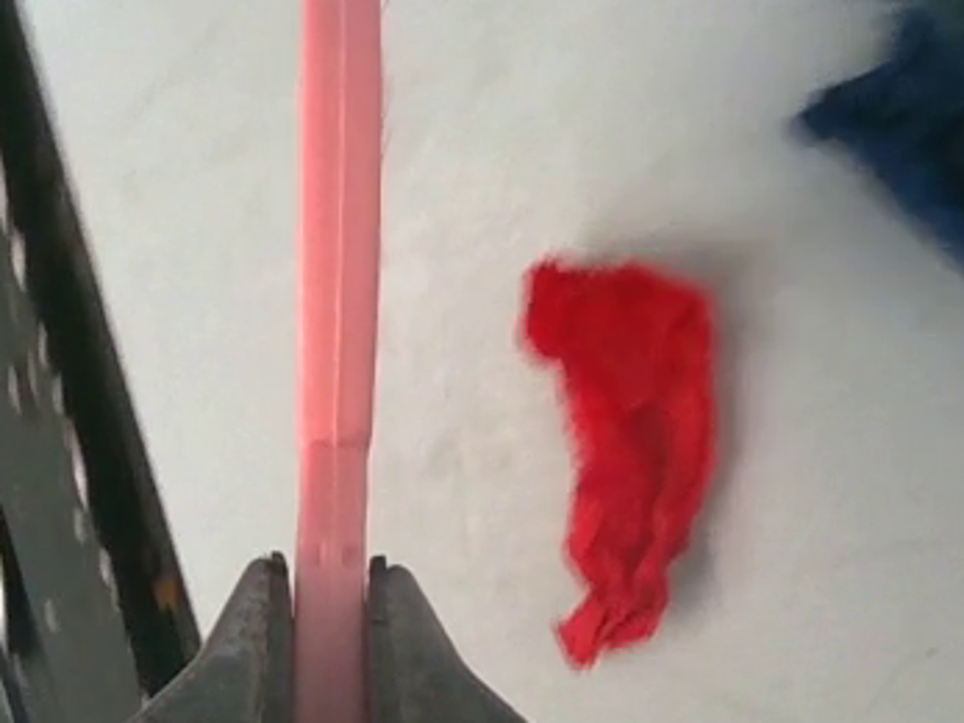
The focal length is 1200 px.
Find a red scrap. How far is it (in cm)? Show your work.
Position in the image: (618, 321)
Opposite edges: (616, 266), (627, 644)
Size in the image = √((627 - 616)² + (644 - 266)²) = 378 px
Physical size ≈ 10.6 cm
Distance = focal length × physical size / size in the image = 1200 × 10.6 / 378 = 33.7 cm
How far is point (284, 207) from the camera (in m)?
0.373
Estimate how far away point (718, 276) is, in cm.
32.2
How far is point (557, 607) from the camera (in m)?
0.359
